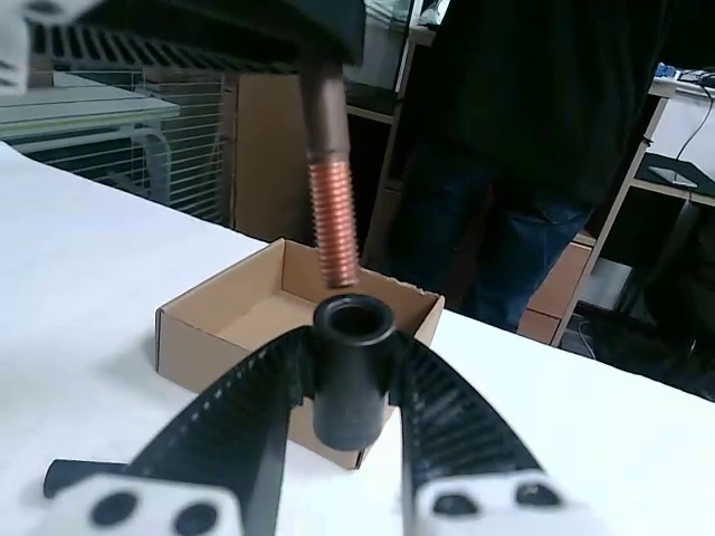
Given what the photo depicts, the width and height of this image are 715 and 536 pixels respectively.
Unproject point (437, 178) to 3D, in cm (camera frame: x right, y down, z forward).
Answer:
(12.8, -16.6, 92.6)

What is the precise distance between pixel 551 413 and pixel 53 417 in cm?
34.6

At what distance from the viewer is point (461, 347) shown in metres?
0.456

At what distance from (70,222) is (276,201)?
932mm

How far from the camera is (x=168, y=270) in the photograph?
452 millimetres

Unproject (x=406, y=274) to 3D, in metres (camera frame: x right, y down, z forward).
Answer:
(0.080, 0.012, 1.048)

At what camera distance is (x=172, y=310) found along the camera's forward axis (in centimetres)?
33.0

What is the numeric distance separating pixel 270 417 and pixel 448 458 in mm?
36

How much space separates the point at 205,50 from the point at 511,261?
0.915 m

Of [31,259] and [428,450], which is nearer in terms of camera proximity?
[428,450]

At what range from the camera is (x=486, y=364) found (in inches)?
17.47

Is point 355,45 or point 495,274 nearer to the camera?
point 355,45

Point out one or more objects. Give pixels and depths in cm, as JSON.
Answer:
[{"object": "black sleeve", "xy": [354, 385], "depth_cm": 12.6}]

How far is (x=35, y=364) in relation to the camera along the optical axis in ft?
1.034

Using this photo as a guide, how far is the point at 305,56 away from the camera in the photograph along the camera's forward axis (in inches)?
4.74

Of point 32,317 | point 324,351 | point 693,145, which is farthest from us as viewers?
point 693,145

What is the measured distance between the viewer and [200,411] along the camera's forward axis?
100mm

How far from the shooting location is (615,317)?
2065 millimetres
